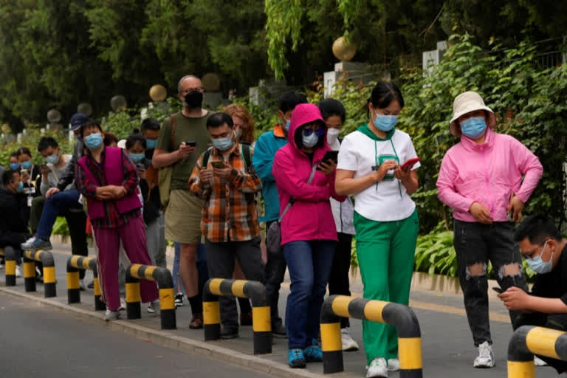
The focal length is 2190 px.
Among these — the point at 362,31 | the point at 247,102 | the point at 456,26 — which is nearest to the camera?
the point at 456,26

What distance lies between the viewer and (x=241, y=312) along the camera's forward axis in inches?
828

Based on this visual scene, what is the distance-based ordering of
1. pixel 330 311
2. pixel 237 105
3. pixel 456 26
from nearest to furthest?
1. pixel 330 311
2. pixel 237 105
3. pixel 456 26

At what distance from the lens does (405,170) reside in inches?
601

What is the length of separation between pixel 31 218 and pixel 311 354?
1362 cm

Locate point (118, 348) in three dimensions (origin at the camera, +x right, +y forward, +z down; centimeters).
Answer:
(-145, 1932, 140)

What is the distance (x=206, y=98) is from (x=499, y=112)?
29.0m

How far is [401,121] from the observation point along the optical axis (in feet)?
105

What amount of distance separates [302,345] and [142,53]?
159 feet

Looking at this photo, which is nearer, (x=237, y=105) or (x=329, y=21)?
(x=237, y=105)

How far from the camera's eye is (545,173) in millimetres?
26638

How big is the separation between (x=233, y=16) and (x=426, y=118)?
1990 centimetres

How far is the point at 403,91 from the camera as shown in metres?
34.3

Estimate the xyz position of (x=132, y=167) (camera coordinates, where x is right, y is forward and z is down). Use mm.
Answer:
(-1522, 22122, -212)

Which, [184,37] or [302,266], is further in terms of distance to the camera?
[184,37]

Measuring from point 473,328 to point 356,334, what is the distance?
3655mm

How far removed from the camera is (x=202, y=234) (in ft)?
63.8

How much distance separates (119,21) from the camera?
63992 millimetres

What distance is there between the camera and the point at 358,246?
15623 mm

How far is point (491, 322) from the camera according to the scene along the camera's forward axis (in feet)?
66.6

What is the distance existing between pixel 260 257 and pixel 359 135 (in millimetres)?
3831

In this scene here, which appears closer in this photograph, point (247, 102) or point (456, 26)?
point (456, 26)

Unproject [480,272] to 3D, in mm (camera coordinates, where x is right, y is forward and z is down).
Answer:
(1460, 16228, 614)
